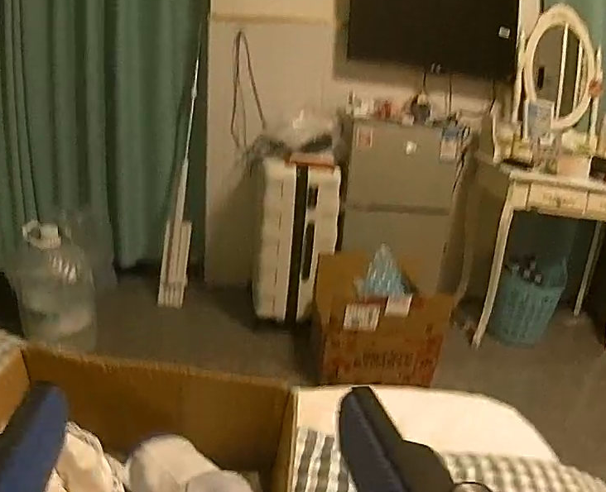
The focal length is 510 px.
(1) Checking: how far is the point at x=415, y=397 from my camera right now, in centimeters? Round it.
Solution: 61 cm or so.
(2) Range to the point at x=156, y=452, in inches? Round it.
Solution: It's 13 in away.
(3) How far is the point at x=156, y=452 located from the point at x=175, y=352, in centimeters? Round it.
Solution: Straight line: 147 cm.
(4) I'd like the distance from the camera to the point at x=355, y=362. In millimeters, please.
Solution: Its depth is about 1583 mm.
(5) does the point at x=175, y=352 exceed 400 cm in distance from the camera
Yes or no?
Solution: No.
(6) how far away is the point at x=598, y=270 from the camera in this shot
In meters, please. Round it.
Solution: Close to 2.18 m.
